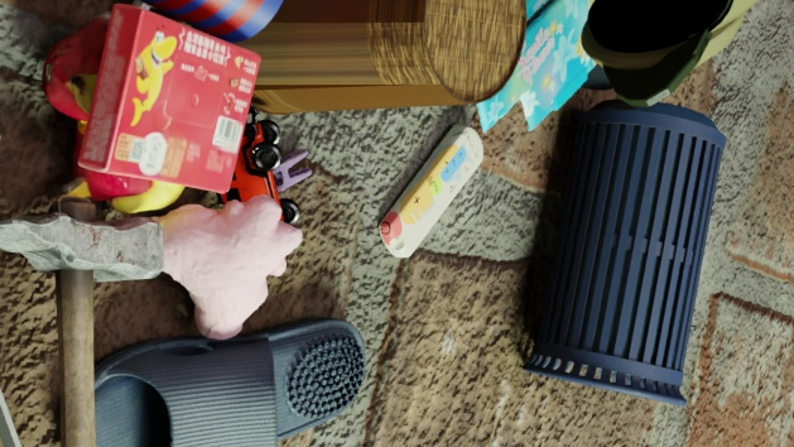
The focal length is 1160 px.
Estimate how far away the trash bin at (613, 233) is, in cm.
102.7
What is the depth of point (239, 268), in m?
0.71
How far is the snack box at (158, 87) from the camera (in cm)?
66.2
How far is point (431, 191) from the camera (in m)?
0.92
